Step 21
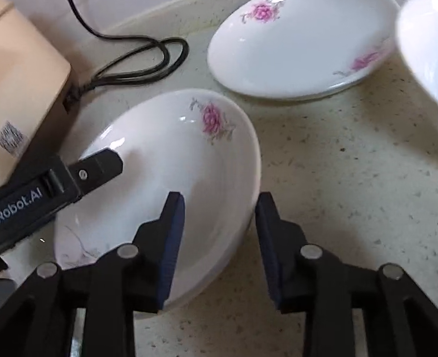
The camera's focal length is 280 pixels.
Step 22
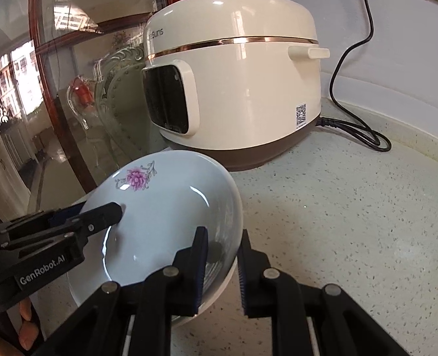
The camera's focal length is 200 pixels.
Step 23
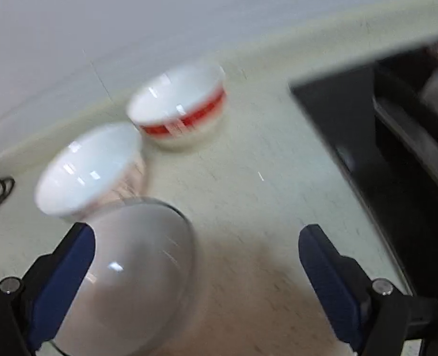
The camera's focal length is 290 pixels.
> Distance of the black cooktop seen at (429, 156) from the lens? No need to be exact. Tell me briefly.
Around 168 mm.
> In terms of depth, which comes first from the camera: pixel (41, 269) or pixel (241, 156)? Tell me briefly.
Pixel (41, 269), it seems.
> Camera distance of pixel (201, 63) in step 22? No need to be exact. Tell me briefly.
165 mm from the camera.
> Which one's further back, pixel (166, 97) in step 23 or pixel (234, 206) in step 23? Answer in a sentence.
It's pixel (166, 97) in step 23.
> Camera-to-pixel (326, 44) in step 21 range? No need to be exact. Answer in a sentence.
I'd estimate 180 mm.
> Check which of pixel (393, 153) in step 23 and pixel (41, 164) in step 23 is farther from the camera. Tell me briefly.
Probably pixel (41, 164) in step 23.
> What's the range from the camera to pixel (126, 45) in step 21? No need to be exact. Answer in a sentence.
That's 319 mm.
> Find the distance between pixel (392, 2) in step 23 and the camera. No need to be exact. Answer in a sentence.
The depth is 335 mm.
